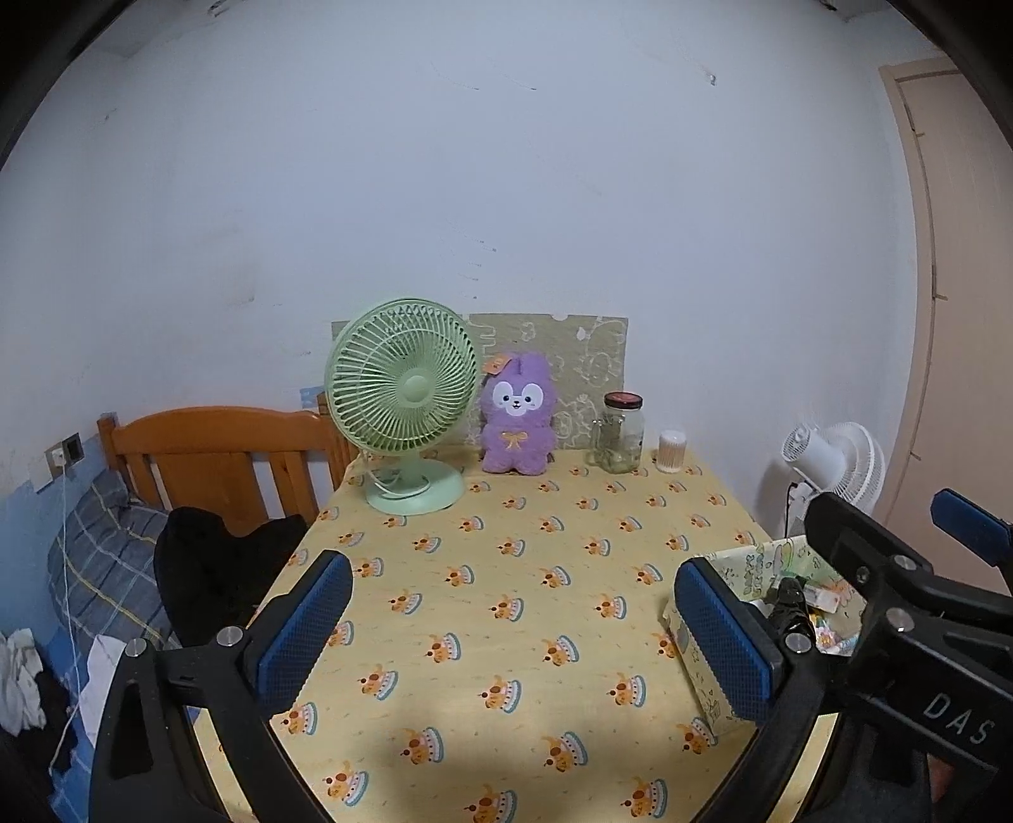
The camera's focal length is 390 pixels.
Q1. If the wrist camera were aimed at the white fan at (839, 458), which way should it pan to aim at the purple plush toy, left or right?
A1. left

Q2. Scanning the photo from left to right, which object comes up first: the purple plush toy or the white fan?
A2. the purple plush toy

